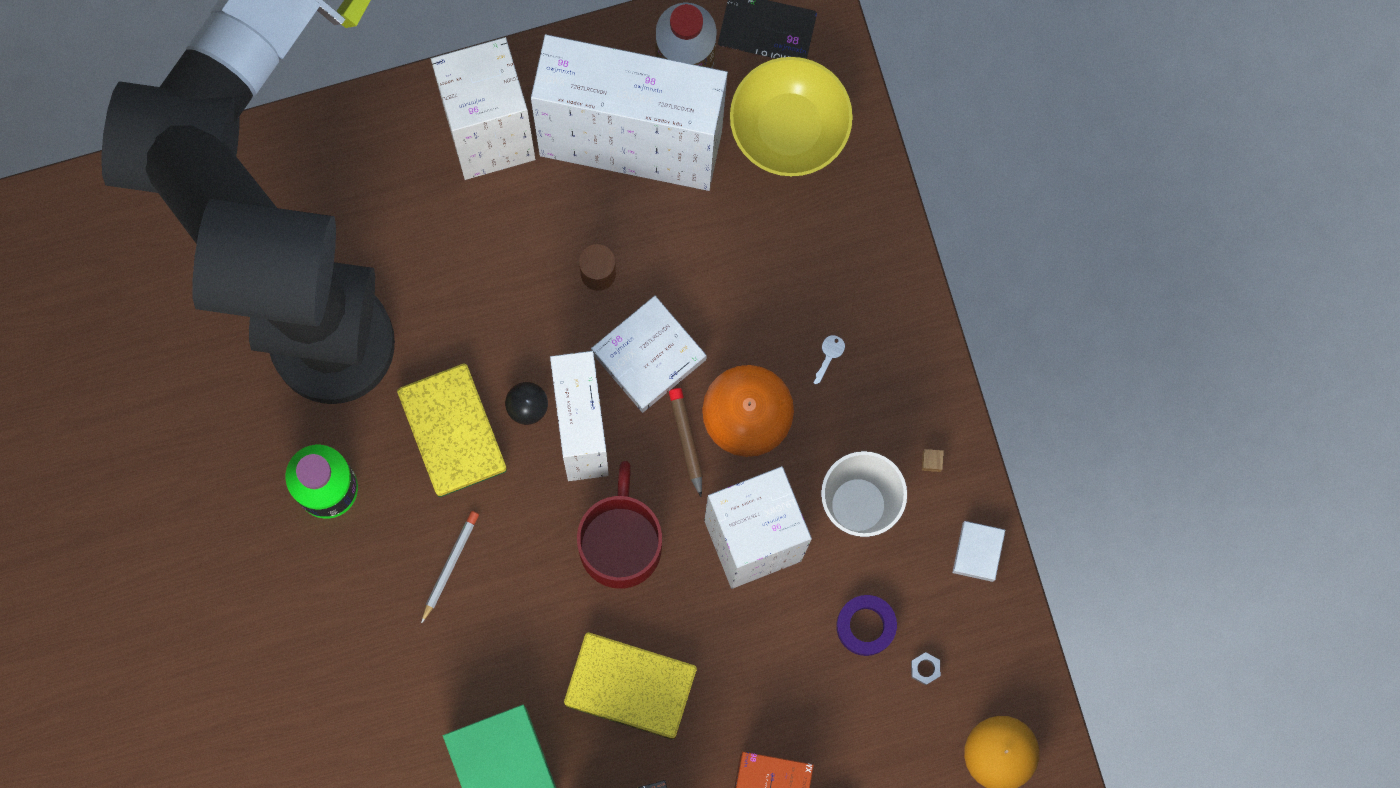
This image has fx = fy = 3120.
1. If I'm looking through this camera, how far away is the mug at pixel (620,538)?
2.90 m.
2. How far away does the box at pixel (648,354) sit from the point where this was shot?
2.90 m.
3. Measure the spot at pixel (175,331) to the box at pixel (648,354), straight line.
0.44 m.
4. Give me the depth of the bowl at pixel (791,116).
2.96 m.
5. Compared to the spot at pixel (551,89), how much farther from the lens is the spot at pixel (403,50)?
0.89 m.
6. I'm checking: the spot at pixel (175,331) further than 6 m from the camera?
No.
